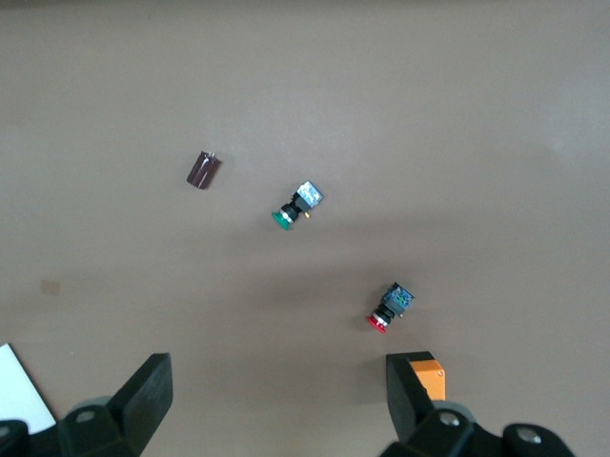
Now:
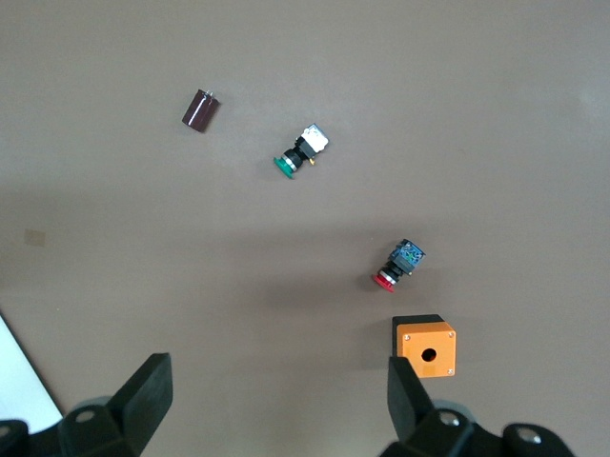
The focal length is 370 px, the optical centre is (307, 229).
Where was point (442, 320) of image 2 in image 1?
[432, 358]
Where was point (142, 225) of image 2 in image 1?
[150, 274]
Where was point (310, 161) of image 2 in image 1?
[305, 214]
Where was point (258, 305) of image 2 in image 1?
[260, 346]
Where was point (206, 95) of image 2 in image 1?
[208, 157]
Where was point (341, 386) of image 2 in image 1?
[339, 420]
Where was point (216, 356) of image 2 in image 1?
[221, 395]
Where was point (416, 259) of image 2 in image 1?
[406, 302]
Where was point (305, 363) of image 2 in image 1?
[304, 399]
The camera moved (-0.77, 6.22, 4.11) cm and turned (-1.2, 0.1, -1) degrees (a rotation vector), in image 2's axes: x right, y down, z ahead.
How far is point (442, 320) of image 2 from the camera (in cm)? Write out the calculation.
Match in image 1: (432, 358)
Lens distortion: small
Corrected for the turn = (432, 358) rotated by (1.2, -0.1, 1) degrees = (428, 351)
Disparity in y = 351 − 320 = 31 px
Pixels from centre = 351 − 229 = 122 px
Depth = (focal length × move down − pixels from centre × move ahead) ÷ disparity = (370 × 6.22 − 122 × 4.11) ÷ 31 = (2301.4 − 501.42) ÷ 31 = 1799.98 ÷ 31 = 58.1 cm
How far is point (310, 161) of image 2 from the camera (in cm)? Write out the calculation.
Match in image 1: (305, 214)
Lens distortion: small
Corrected for the turn = (305, 214) rotated by (1.2, -0.1, 1) degrees = (305, 206)
Disparity in y = 206 − 161 = 45 px
Pixels from centre = 206 − 229 = -23 px
Depth = (focal length × move down − pixels from centre × move ahead) ÷ disparity = (370 × 6.22 − (-23) × 4.11) ÷ 45 = (2301.4 − (-94.53)) ÷ 45 = 2395.93 ÷ 45 = 53.2 cm
